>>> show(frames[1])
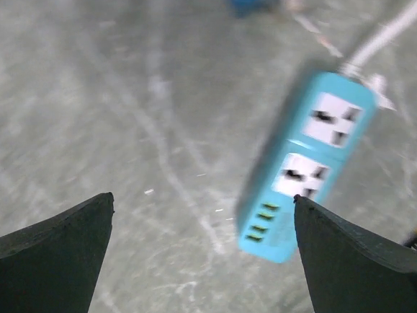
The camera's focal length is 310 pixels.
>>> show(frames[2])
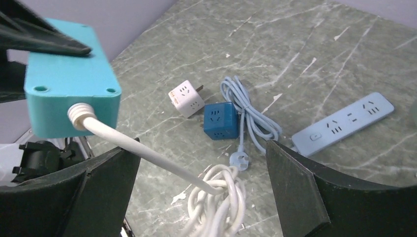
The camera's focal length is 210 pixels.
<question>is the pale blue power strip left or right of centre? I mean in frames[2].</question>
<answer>Right.</answer>
